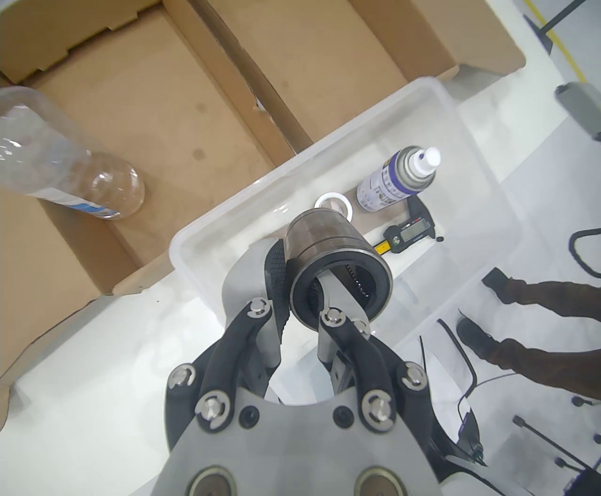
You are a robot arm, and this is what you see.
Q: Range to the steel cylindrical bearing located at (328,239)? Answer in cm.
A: 12
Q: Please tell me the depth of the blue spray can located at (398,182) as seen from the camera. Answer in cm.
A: 21
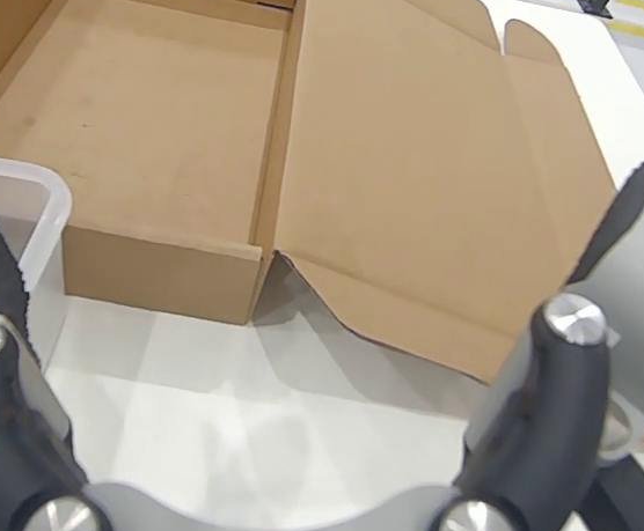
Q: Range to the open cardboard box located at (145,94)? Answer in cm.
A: 38
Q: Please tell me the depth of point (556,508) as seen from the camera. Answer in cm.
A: 7
